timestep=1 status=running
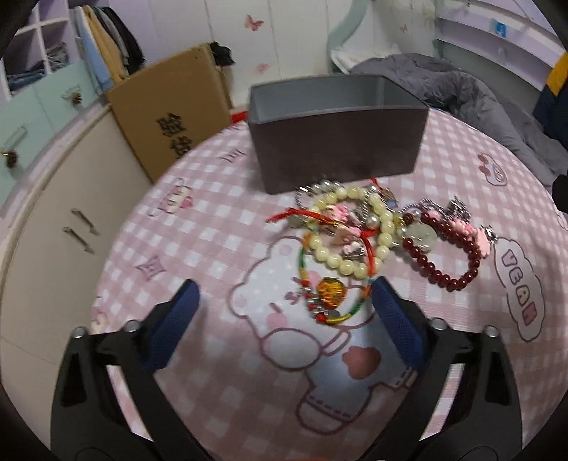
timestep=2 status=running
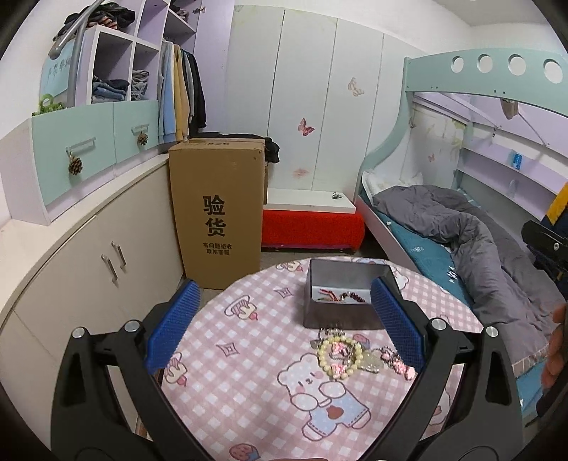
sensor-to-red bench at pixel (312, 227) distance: 149.9 cm
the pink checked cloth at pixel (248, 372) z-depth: 23.0 cm
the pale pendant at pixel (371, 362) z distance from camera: 24.7 cm
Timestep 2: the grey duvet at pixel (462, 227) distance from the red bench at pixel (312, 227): 97.9 cm
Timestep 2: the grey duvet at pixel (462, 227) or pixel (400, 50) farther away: pixel (400, 50)
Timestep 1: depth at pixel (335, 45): 117.2 cm
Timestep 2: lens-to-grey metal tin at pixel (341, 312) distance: 28.3 cm
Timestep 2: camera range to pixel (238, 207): 100.4 cm
